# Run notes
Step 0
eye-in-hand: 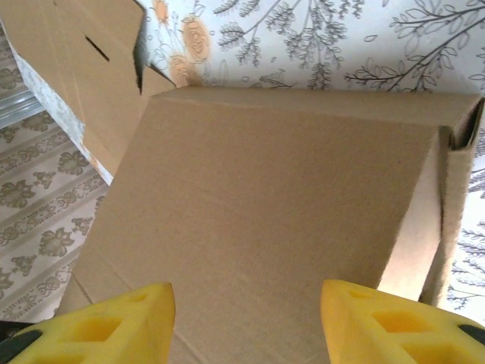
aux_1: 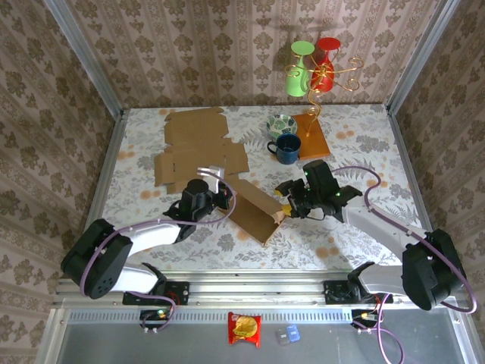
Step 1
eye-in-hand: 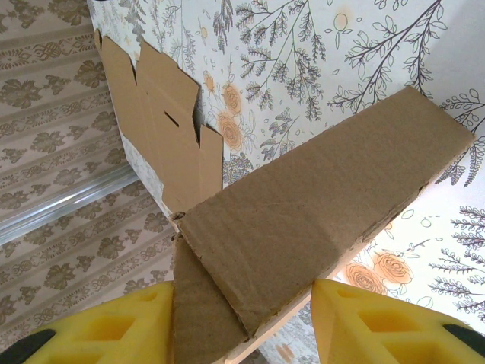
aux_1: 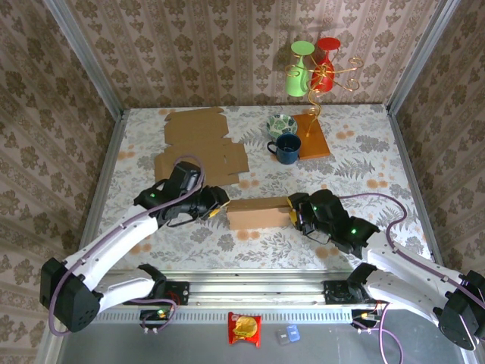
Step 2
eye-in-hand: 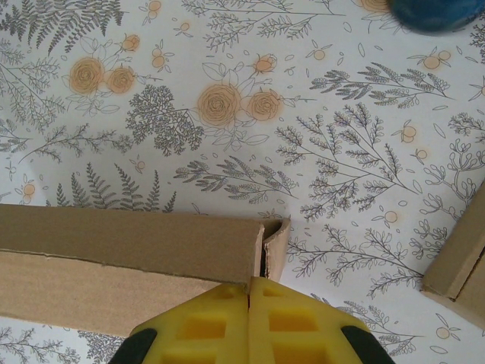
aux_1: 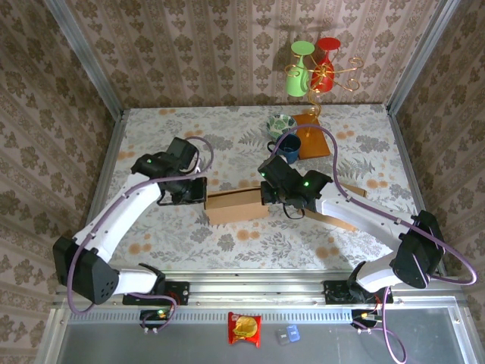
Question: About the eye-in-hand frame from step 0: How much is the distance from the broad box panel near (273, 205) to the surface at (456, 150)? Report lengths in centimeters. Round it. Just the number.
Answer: 7

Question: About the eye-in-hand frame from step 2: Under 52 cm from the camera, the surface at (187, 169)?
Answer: yes

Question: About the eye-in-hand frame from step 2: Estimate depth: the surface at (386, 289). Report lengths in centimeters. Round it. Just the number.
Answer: 22

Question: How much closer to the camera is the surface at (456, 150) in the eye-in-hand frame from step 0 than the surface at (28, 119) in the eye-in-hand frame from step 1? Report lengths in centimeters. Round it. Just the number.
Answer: 50

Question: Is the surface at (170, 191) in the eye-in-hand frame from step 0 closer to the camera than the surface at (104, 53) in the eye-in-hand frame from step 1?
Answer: yes

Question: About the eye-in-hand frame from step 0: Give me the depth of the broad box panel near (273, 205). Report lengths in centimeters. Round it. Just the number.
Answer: 12

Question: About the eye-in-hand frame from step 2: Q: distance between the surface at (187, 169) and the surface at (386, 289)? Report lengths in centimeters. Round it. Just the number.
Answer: 19

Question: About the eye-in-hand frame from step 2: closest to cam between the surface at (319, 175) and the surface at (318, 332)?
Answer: surface at (318, 332)

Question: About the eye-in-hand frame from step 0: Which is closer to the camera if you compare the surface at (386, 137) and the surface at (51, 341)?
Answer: surface at (51, 341)

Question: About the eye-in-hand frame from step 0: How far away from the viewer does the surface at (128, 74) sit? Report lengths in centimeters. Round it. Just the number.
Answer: 29

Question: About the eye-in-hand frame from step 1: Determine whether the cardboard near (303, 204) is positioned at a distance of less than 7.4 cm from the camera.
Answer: no

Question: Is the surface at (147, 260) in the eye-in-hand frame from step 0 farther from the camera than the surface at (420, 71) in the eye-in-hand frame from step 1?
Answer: yes

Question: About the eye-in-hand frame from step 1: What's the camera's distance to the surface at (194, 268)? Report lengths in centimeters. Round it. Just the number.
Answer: 9

